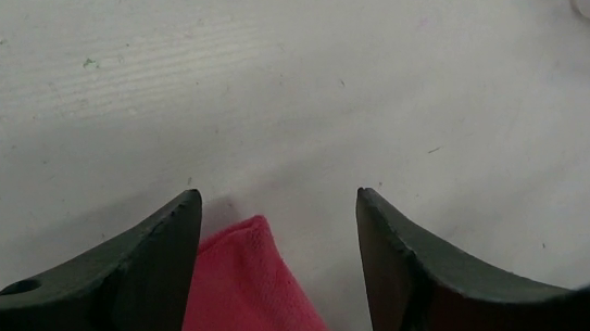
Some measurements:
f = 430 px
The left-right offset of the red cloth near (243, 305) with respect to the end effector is 2.1 cm to the left.
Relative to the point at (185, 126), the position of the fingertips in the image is lower.
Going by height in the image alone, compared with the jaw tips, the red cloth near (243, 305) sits lower.
